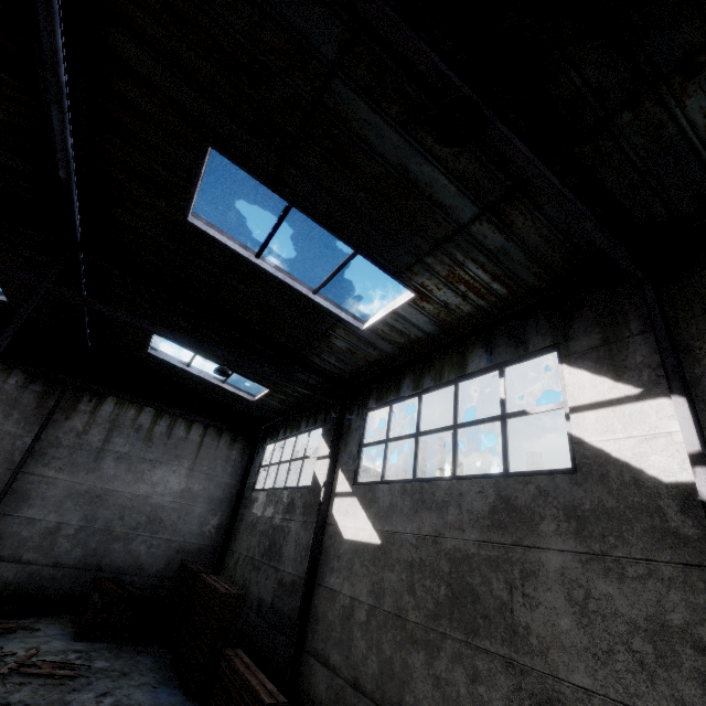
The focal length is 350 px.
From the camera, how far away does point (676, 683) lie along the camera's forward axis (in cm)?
336

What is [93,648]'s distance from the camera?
9383 mm

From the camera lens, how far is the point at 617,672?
372cm

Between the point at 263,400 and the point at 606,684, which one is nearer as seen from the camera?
the point at 606,684

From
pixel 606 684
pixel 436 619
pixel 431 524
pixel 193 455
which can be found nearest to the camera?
pixel 606 684

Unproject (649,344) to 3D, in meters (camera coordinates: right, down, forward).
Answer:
(3.92, -0.11, 4.67)

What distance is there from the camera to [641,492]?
13.6ft

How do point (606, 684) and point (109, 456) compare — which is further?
point (109, 456)

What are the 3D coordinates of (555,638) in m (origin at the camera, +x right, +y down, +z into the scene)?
(2.46, 3.46, 4.28)

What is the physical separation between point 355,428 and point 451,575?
15.8 ft

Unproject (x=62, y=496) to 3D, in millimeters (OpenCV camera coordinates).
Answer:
(-10563, 5231, 12828)

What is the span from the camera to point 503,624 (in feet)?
15.8

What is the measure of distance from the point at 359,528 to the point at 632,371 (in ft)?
20.7

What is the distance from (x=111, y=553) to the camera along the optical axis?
42.9 ft

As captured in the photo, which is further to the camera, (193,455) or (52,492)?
(193,455)

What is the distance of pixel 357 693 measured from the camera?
6418 millimetres

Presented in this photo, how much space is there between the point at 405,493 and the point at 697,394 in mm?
5042

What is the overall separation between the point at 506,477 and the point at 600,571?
1.69 metres

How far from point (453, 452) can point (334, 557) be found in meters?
4.24

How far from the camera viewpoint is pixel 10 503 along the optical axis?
1206cm

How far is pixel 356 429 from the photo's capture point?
1001 cm

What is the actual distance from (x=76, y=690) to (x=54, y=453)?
28.1ft

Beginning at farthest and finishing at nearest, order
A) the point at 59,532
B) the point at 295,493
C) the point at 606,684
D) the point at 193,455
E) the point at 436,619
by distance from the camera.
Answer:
the point at 193,455, the point at 59,532, the point at 295,493, the point at 436,619, the point at 606,684
